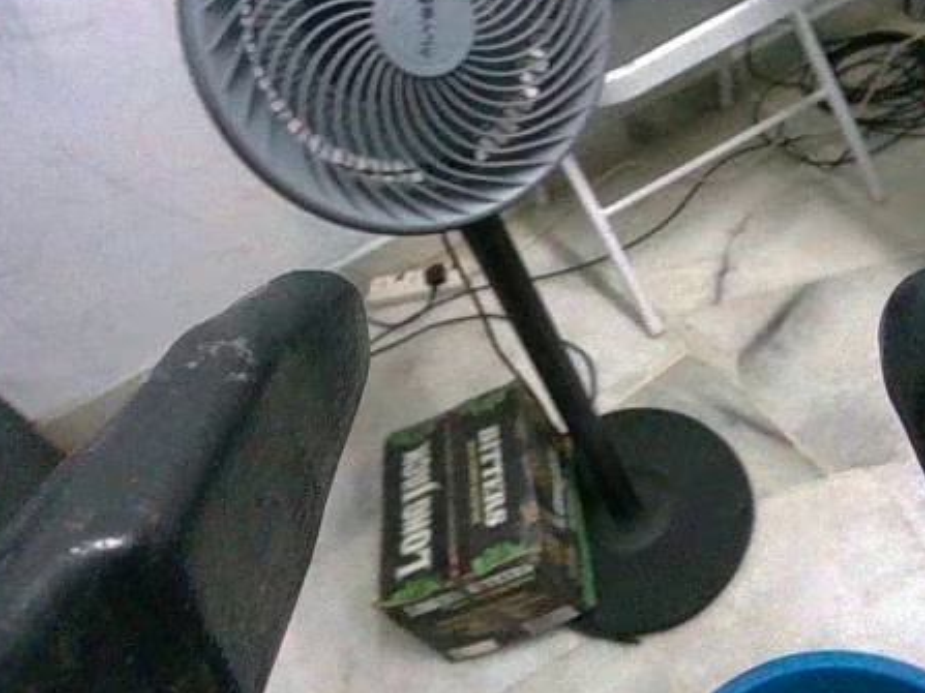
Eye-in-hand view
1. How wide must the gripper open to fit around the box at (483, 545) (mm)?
218 mm.
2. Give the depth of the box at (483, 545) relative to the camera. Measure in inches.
33.1 in.
